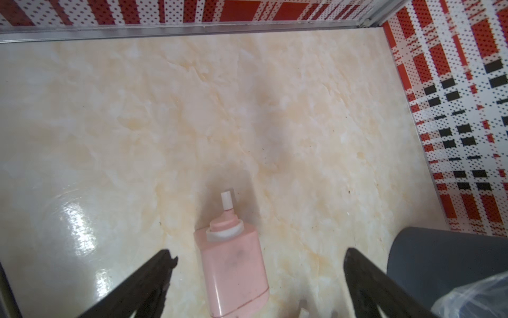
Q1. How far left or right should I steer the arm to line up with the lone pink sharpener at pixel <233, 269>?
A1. left by 0.019 m

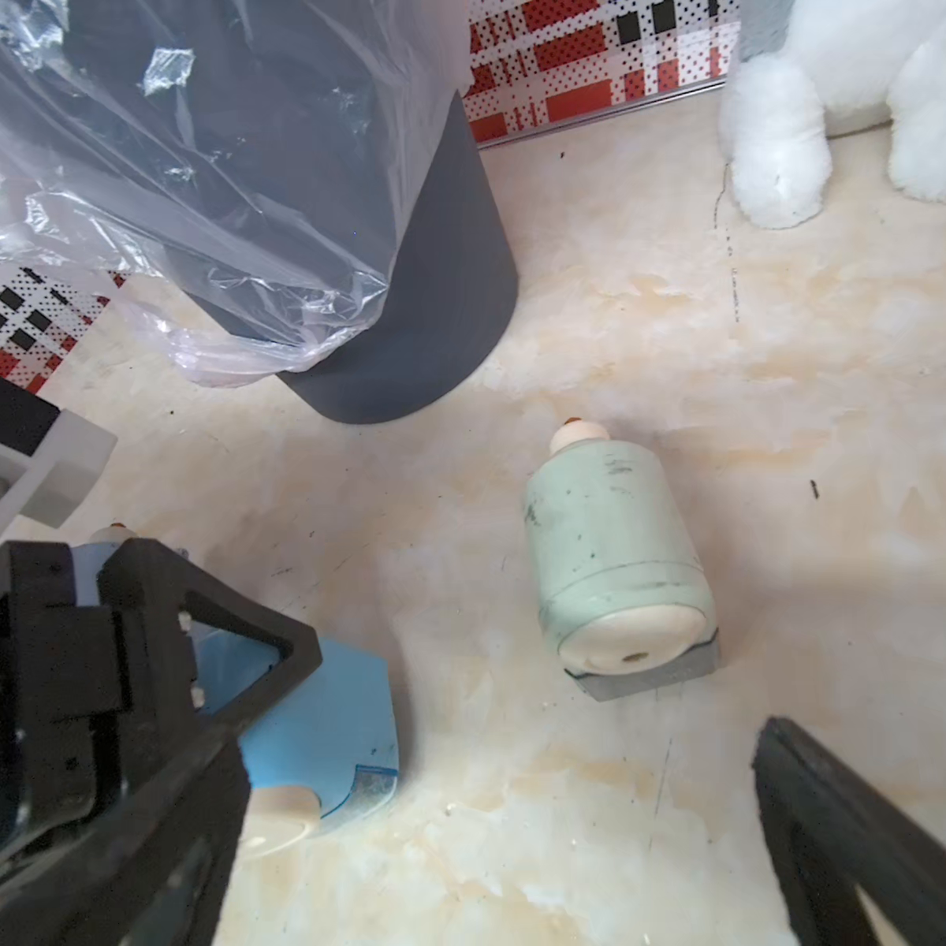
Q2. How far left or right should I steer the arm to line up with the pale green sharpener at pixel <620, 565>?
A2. right by 0.037 m

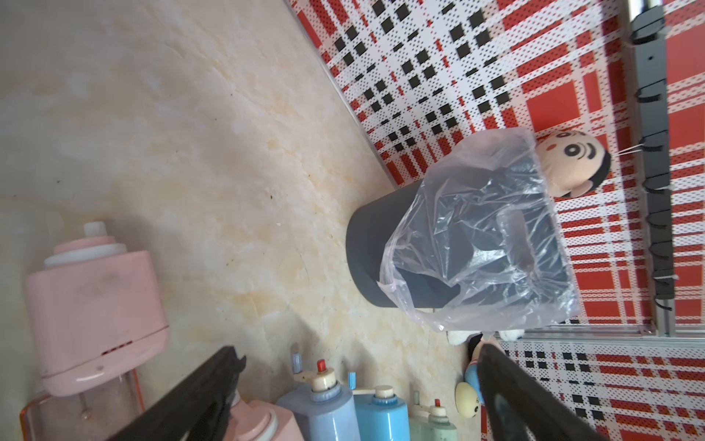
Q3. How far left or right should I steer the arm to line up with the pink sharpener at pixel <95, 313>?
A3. left by 0.147 m

